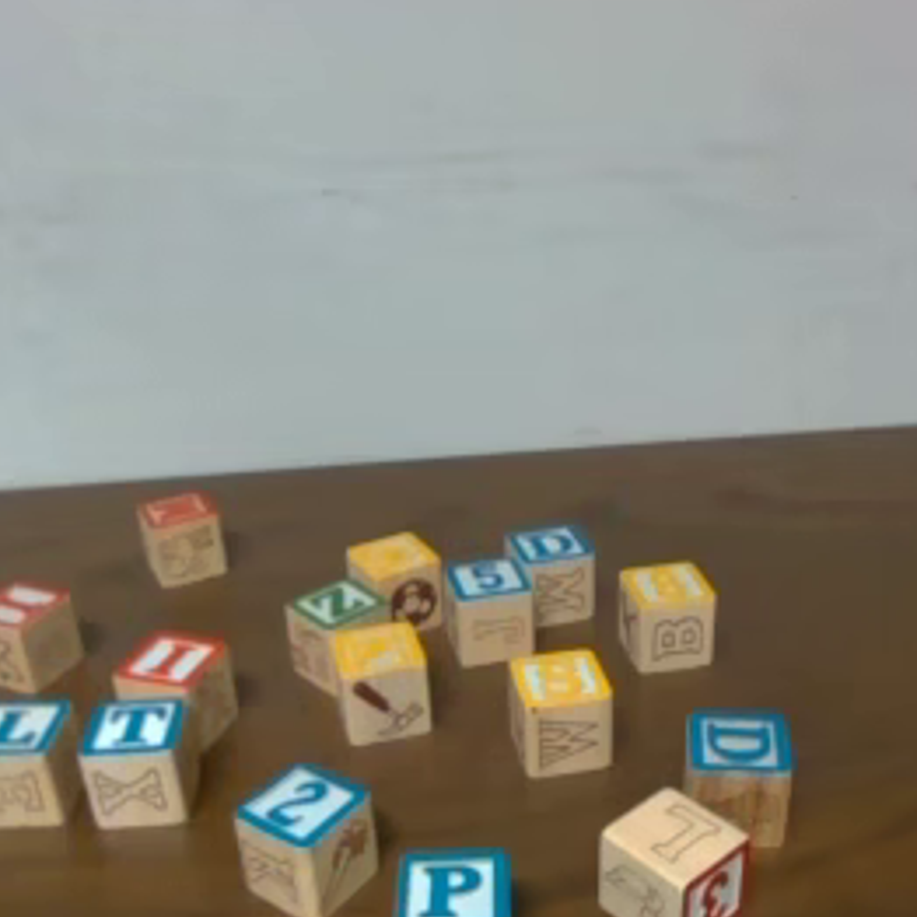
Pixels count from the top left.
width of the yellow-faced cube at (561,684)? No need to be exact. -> The yellow-faced cube at (561,684): about 3 cm.
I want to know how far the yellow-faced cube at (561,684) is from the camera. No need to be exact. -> Around 38 cm.
